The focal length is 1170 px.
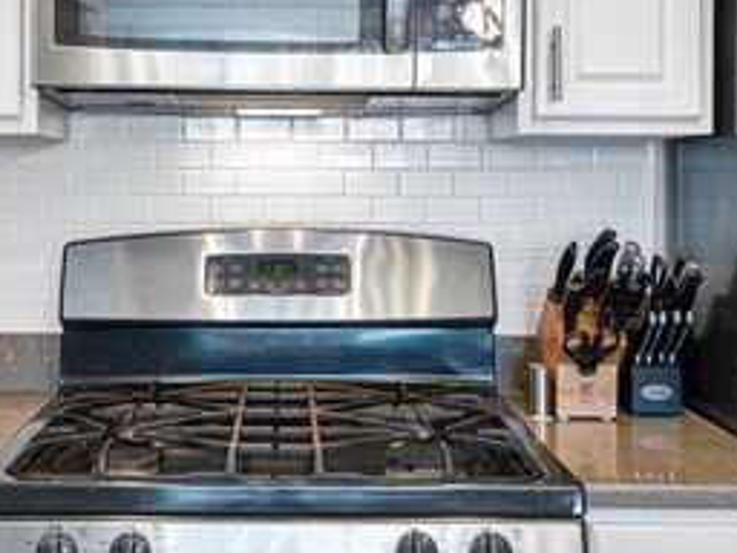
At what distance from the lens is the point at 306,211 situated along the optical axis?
2199mm

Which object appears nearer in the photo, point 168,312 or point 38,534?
point 38,534

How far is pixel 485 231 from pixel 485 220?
2cm

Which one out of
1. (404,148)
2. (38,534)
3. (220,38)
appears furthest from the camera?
(404,148)

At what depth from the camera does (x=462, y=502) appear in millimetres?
1539

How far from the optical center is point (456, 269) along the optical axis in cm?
216

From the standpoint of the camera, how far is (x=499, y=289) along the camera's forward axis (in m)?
2.23

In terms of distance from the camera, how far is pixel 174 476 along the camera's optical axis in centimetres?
157

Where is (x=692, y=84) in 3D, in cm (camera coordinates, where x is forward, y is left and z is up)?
(192, -52, 31)

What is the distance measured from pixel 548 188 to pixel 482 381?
390 millimetres

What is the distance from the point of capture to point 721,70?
1.96m

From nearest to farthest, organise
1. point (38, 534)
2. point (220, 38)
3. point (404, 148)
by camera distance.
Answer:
1. point (38, 534)
2. point (220, 38)
3. point (404, 148)

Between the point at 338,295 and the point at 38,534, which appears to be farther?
the point at 338,295

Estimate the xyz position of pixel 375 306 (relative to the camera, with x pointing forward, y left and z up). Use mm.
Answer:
(2139, -11, -54)

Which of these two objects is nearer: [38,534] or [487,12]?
[38,534]

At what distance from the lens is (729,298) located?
6.44ft

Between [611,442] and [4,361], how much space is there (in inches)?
43.9

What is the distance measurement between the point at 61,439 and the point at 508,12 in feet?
3.13

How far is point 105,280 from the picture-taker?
2119 millimetres

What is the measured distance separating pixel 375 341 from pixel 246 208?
0.35 m

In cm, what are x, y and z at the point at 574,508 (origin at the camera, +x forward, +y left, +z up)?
(155, -26, -30)

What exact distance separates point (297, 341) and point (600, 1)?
2.58 feet

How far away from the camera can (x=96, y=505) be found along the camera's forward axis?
4.99 ft
